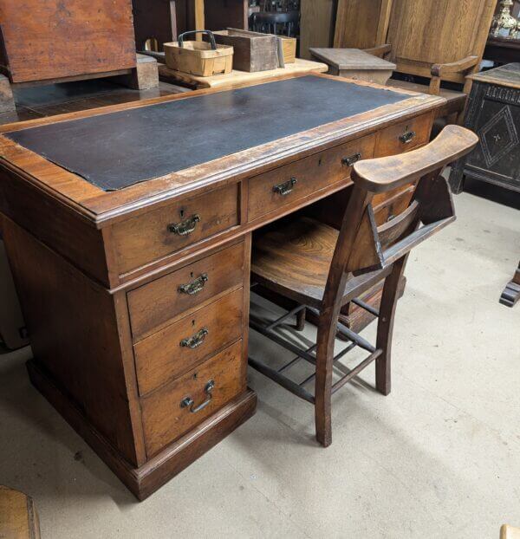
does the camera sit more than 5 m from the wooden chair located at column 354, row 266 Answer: no
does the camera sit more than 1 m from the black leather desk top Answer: yes
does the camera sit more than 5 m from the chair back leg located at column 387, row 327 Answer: no
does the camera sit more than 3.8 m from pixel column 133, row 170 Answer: no
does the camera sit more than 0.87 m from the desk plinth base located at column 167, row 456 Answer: yes
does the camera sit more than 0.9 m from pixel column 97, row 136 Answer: yes
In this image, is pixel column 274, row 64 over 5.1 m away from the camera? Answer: no
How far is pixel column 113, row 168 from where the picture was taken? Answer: Roughly 1.81 m.
